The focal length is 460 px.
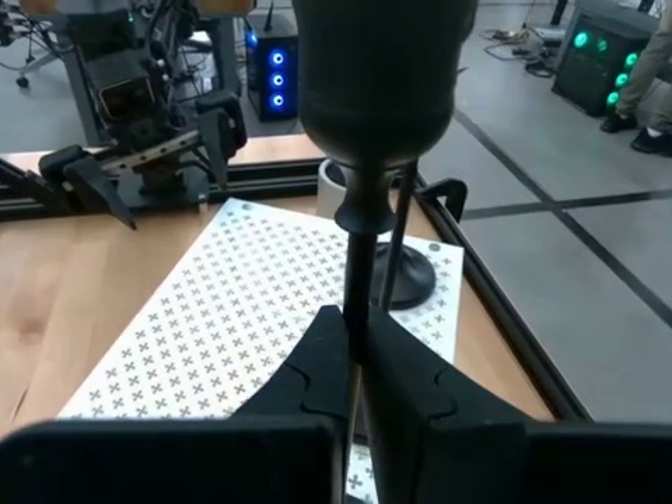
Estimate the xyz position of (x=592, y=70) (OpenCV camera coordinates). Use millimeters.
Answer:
(1676, -1186, 3033)

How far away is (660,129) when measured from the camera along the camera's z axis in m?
2.65

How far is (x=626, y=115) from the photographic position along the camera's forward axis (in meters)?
2.85

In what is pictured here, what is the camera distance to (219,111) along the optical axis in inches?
16.54

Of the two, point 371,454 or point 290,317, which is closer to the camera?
point 371,454

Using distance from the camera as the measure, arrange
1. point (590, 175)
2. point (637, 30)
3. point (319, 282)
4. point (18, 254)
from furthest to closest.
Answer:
point (637, 30), point (590, 175), point (18, 254), point (319, 282)

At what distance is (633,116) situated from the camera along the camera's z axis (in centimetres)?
286.1

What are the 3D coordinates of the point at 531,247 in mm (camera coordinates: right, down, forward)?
(827, -21, 1973)

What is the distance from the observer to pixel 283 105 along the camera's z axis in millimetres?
2624

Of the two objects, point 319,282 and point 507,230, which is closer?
point 319,282

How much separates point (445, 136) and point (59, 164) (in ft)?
8.38

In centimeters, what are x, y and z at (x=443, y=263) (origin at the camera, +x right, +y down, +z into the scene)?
(8.6, 1.0, 37.1)

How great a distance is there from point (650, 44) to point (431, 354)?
10.911 ft

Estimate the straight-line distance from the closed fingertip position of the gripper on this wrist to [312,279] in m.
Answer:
0.24

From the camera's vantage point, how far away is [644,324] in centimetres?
168.4

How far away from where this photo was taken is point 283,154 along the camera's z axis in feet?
2.49

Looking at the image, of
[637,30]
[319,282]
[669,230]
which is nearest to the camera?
[319,282]

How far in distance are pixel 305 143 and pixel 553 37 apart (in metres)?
3.77

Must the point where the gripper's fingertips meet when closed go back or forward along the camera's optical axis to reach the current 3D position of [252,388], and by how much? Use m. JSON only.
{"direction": "forward", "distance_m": 0.166}

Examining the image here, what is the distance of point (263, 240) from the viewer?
380 mm

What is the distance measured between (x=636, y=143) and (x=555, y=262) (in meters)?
1.33

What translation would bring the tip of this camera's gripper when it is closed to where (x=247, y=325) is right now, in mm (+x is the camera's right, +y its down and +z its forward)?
(-67, 33, 202)

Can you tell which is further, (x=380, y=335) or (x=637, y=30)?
(x=637, y=30)

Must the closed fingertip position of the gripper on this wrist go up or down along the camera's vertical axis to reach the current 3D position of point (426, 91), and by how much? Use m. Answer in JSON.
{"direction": "up", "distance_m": 0.045}

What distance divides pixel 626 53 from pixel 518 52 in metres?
1.15

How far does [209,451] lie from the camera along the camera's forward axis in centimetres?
3.3

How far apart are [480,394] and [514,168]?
2607 mm
